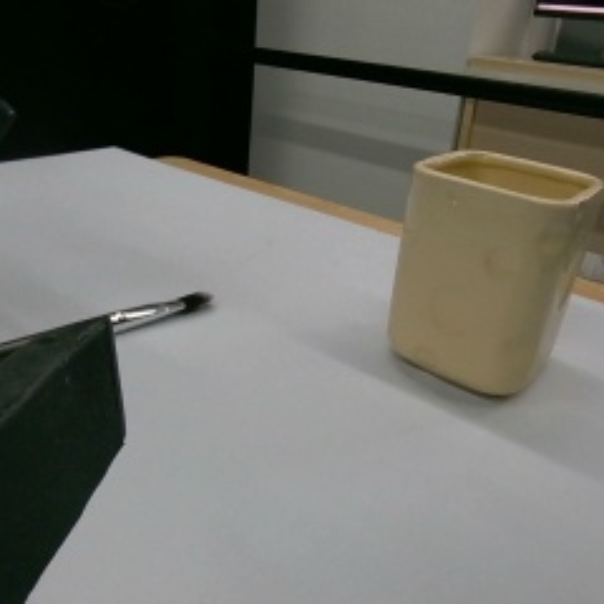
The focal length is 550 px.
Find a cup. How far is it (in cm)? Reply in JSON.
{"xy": [499, 207], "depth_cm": 24.0}
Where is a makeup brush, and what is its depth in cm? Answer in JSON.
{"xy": [149, 315], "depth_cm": 32.1}
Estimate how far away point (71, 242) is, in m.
0.422
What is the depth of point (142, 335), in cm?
31.0
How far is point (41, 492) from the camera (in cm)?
6.6
